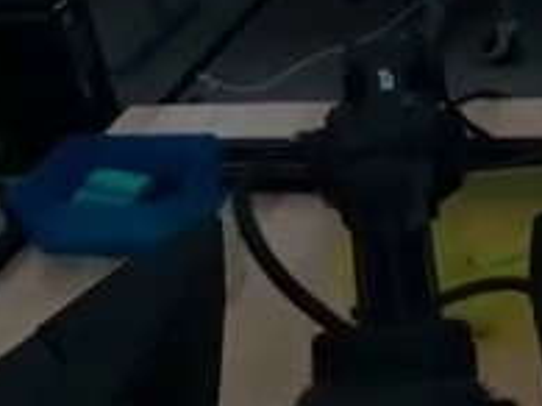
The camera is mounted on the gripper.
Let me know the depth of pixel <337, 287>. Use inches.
~30.1 in
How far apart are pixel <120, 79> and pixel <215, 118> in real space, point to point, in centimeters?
~240.5 cm
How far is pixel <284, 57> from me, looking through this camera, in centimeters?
~327.8 cm
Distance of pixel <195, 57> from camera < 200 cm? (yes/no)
no
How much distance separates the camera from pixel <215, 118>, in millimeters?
~1071 mm
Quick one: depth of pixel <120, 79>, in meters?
~3.394 m
